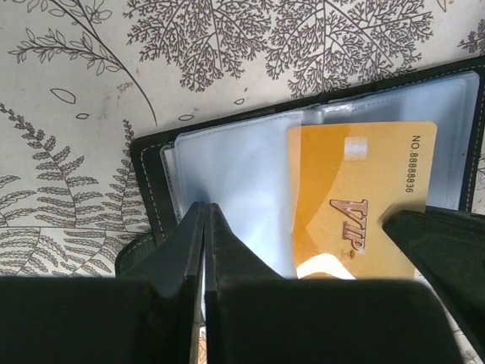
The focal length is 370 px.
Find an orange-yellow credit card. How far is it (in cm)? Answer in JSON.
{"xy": [365, 162], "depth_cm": 14.5}
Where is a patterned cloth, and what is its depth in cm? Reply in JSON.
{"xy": [30, 58], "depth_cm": 11.7}
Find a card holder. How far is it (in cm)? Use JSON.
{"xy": [439, 95], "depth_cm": 15.3}
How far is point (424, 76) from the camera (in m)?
0.152
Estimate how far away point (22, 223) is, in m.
0.140
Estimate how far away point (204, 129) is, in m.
0.140
